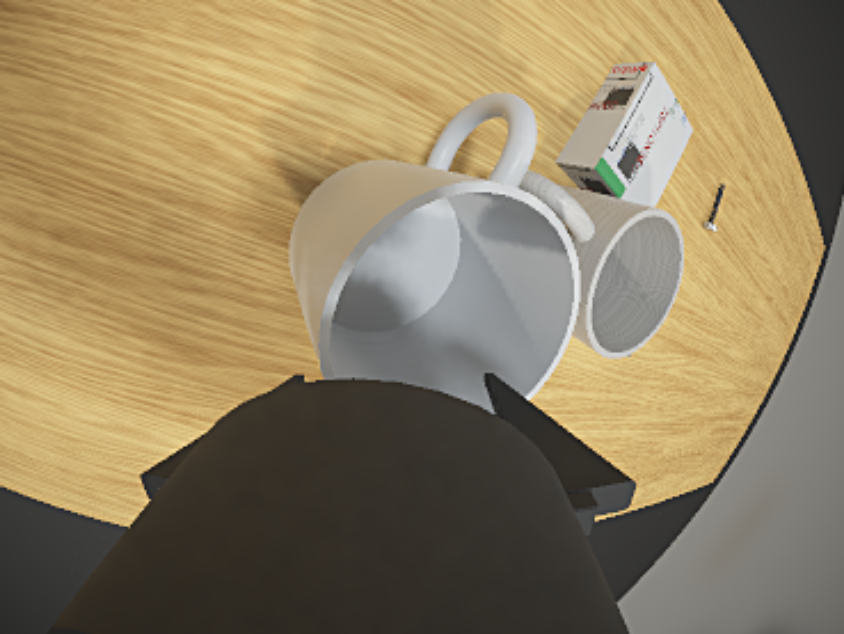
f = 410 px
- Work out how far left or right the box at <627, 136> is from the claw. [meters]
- 0.124 m to the right
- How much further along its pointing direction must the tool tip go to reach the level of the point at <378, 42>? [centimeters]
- 4.9 cm
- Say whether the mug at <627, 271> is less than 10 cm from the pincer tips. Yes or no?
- no
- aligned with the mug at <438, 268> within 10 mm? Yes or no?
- no
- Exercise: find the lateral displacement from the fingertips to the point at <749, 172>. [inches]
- 14.1 in to the right
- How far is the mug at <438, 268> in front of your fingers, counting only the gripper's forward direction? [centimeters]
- 7.5 cm
